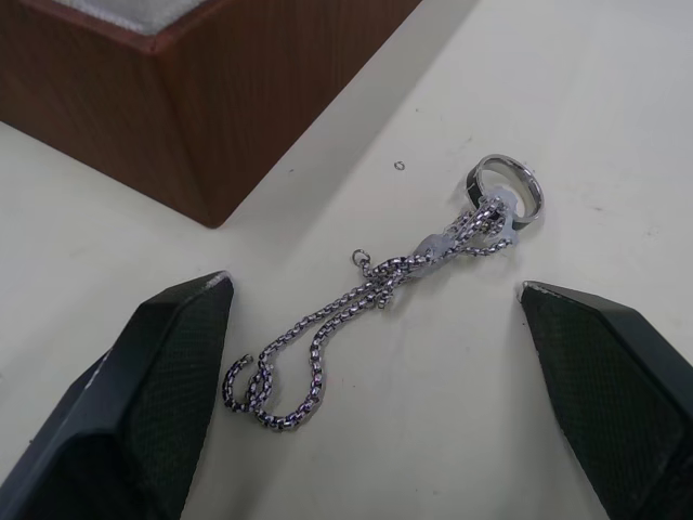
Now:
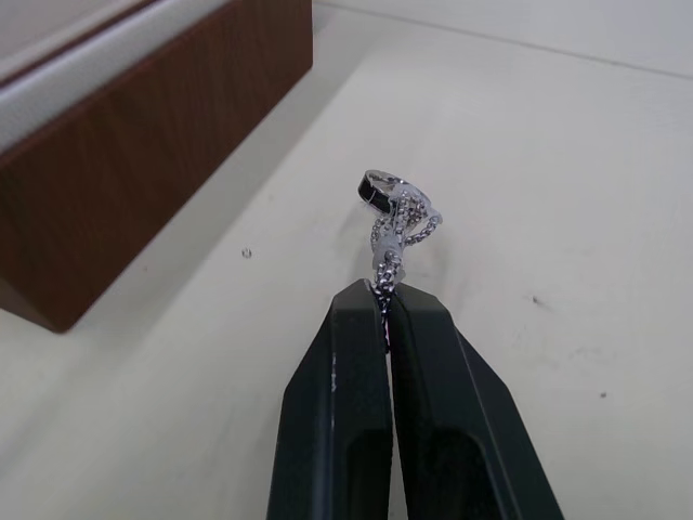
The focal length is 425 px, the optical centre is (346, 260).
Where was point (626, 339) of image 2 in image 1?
out of view
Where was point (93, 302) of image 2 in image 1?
[241, 200]
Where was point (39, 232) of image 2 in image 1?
[218, 110]
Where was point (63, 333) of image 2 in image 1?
[214, 228]
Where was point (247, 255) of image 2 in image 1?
[399, 167]
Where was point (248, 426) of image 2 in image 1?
[425, 345]
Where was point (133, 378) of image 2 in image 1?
[296, 283]
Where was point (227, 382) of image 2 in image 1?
[398, 298]
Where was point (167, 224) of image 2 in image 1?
[308, 127]
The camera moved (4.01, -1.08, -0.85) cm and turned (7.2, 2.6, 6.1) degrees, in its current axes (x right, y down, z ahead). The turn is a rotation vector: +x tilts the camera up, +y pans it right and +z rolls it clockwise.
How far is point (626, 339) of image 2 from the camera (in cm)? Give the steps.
Match in image 1: out of view, so can't triangulate
Depth ≈ 12.0 cm
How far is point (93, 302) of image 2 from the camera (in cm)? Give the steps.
Match in image 1: (241, 200)
Lens distortion: small
Corrected for the turn = (241, 200) rotated by (-7.2, -2.6, -6.1) degrees = (218, 266)
Disparity in x = 218 − 93 = 125 px
Pixels from centre = 218 − 346 = -128 px
Depth = (focal length × move right − pixels from centre × move ahead) / disparity = (425 × 4.01 − (-128) × (-0.85)) / 125 = (1704.25 − 108.8) / 125 = 1595.45 / 125 = 12.8 cm
